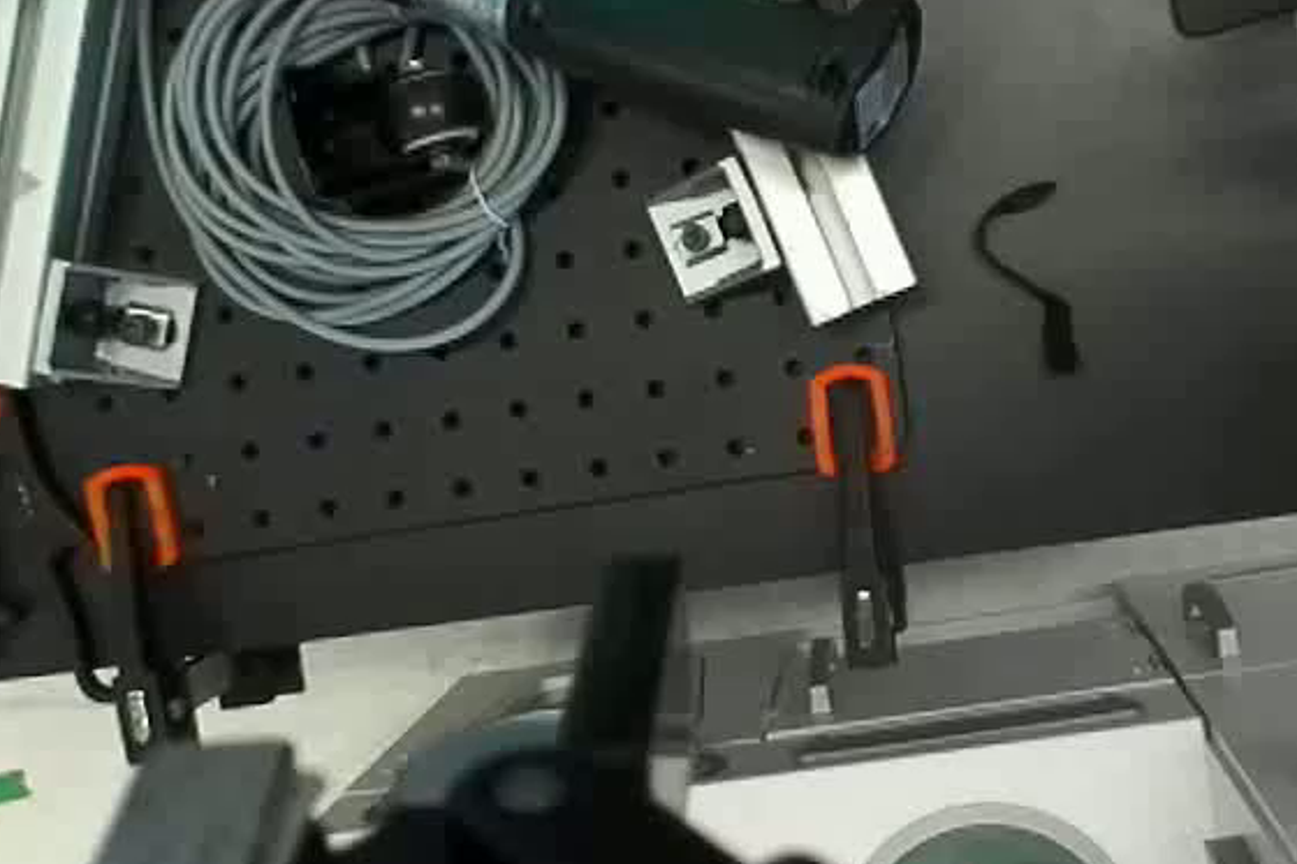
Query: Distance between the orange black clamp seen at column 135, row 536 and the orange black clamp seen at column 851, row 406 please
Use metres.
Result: ~0.292 m
